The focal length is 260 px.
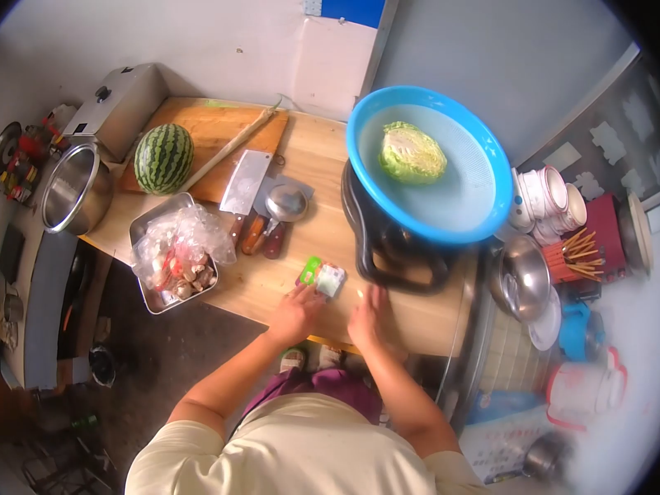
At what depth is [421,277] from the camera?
20.70 inches

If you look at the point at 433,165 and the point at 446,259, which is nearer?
the point at 433,165

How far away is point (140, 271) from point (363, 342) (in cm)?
48.9

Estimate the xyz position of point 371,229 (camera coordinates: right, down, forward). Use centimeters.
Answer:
(8.5, -3.6, 51.5)

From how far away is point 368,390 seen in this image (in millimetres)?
567

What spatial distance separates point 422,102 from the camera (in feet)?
1.553

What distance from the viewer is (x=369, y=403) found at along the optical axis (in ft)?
1.632

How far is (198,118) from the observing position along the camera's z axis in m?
0.621

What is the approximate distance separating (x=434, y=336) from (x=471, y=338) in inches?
6.53

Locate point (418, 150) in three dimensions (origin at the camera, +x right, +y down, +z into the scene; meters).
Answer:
(0.173, -0.188, 0.446)

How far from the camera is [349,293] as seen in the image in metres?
0.559

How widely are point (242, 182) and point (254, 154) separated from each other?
8.6 centimetres

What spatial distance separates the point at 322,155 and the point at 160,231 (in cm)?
44.6

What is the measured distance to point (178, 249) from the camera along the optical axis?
42.6 cm

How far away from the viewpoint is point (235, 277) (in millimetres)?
540

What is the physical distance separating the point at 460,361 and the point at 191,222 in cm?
73.2

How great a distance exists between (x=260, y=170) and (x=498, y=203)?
535 mm

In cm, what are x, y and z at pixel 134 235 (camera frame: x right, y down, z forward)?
(-47.4, -3.6, 48.7)

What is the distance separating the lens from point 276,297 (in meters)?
0.534
